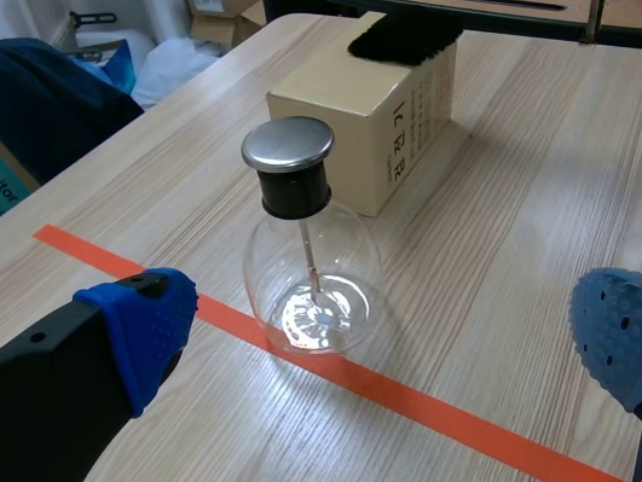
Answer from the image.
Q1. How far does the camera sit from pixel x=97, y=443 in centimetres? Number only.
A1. 8.4

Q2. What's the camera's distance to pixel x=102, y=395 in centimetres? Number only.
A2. 8.4

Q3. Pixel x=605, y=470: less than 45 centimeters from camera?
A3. yes

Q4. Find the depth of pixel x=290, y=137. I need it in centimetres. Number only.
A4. 25.1

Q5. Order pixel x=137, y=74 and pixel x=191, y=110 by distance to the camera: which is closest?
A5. pixel x=191, y=110

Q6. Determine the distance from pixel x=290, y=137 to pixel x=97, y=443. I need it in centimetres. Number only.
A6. 19.2

